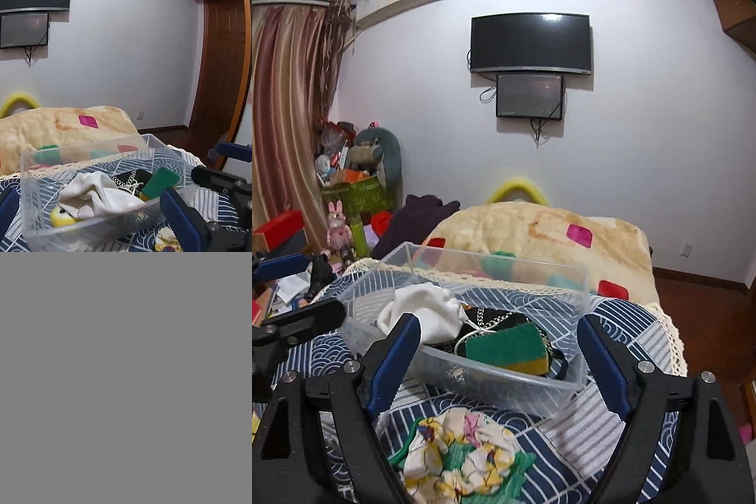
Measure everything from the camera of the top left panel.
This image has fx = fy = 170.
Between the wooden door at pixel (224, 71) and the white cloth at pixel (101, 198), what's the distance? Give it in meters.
2.213
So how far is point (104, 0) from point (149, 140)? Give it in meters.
1.535
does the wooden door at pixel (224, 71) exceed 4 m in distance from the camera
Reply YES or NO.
NO
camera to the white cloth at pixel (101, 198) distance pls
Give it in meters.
0.172
